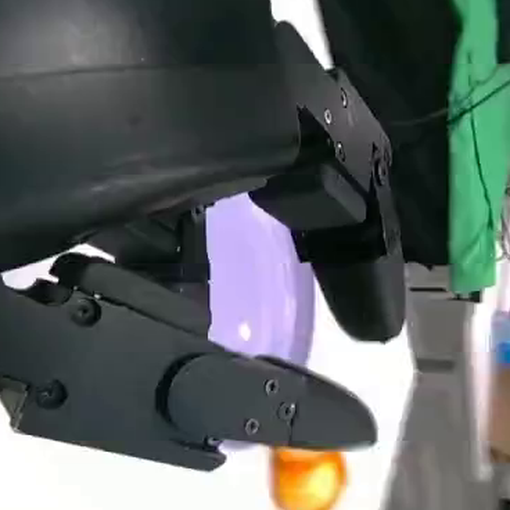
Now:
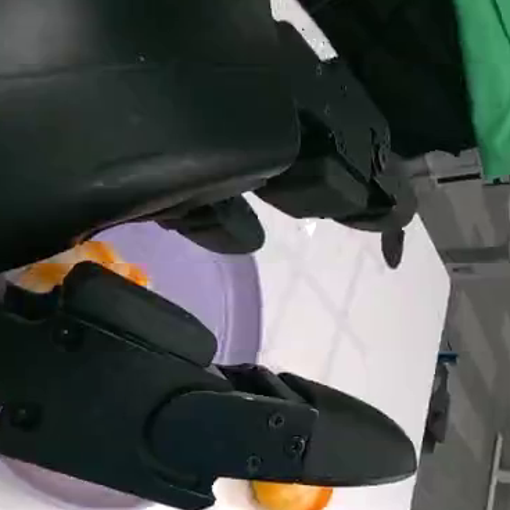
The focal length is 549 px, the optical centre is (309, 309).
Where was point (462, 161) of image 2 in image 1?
[433, 275]
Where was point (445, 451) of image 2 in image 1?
out of view
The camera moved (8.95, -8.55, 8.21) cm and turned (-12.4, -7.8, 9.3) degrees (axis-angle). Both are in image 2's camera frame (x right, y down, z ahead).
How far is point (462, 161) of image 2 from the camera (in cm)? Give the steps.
Match in image 1: (433, 275)
Lens distortion: small
With the camera's turn undone = (433, 275) rotated by (12.4, 7.8, -9.3) degrees = (504, 120)
Disparity in x = 504 − 462 = 42 px
Pixels from centre = 504 − 309 = 195 px
Depth = (focal length × move right − pixels from centre × move ahead) ÷ disparity = (549 × 8.95 − 195 × 8.21) ÷ 42 = (4913.55 − 1600.95) ÷ 42 = 3312.6 ÷ 42 = 78.9 cm
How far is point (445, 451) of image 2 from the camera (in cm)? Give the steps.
Match in image 1: out of view, so can't triangulate
Estimated depth ≈ 271.6 cm
